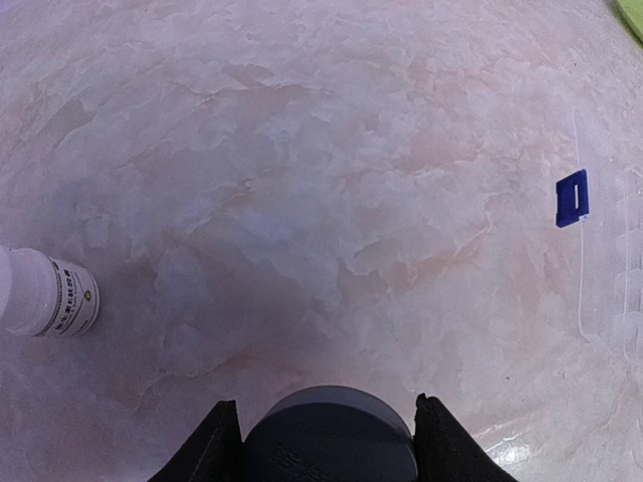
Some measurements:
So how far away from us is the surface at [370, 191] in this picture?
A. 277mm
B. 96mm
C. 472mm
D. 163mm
D.
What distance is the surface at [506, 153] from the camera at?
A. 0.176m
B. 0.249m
A.
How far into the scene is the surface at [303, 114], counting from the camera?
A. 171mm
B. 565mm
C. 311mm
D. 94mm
A.
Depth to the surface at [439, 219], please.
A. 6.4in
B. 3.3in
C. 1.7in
A.
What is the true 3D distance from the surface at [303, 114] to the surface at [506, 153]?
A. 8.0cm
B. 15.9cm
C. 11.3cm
C.
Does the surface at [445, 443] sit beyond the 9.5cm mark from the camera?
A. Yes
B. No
B.
